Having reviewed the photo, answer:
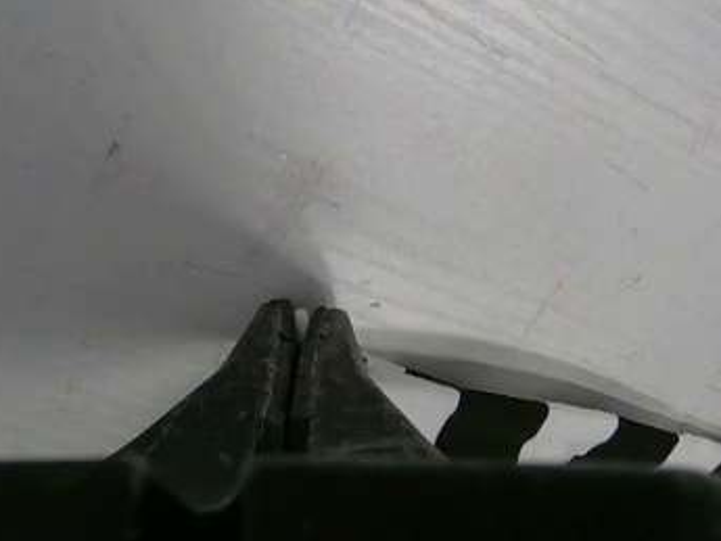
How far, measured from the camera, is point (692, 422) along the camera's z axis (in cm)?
19.0

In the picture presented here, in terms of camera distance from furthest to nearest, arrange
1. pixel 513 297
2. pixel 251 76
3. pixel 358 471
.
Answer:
pixel 513 297
pixel 251 76
pixel 358 471

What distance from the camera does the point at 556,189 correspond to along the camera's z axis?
151 mm

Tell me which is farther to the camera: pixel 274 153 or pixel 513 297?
pixel 513 297

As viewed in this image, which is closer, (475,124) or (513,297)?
(475,124)

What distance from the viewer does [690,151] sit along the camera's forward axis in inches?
6.05

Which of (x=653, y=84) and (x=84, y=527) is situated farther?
(x=653, y=84)

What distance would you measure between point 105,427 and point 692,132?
12.2cm

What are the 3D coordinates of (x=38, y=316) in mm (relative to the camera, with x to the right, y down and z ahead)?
(-55, 8, 139)

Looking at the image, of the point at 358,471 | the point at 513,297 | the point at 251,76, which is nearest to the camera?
the point at 358,471

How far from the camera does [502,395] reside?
0.17 meters

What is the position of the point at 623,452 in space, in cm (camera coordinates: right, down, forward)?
(5.9, 4.0, 18.6)

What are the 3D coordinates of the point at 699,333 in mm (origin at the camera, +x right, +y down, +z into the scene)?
(72, 13, 177)

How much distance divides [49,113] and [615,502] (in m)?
0.11

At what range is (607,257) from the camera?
0.16 meters

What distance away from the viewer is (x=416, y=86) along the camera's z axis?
0.14m

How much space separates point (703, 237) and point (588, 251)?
0.03m

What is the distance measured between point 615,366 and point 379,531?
0.499 ft

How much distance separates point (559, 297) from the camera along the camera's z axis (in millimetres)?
163

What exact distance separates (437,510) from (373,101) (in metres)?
0.11

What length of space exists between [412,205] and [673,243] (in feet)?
0.18

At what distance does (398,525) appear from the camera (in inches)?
1.33

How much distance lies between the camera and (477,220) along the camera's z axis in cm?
15.0
